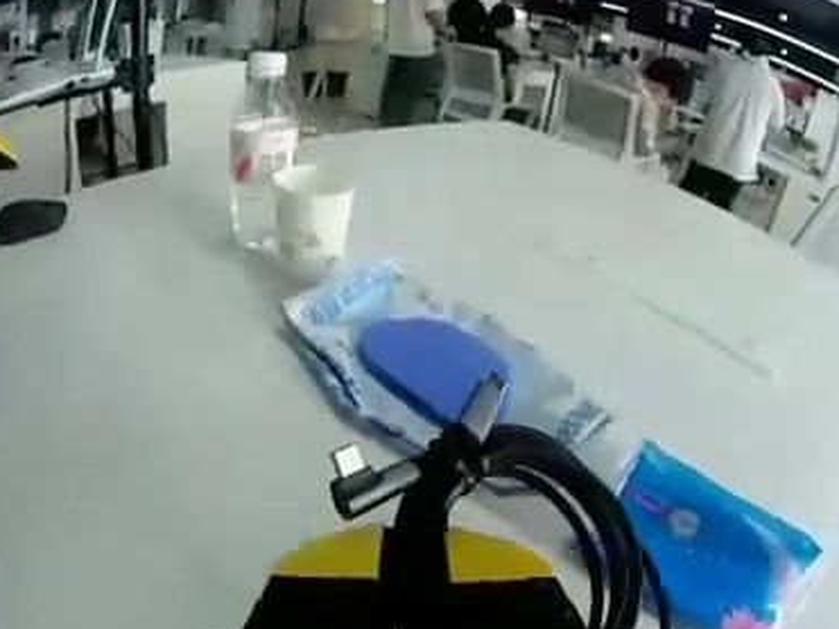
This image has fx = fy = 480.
(1) If the image were displayed upside down on a monitor, which of the white cup or the plastic bottle seen at (263, 130) would a viewer see further up the screen?
Solution: the white cup
(2) If you rotated this photo by 180 degrees, would the white cup be the lower of the two, compared with the plastic bottle seen at (263, 130)?
Solution: no
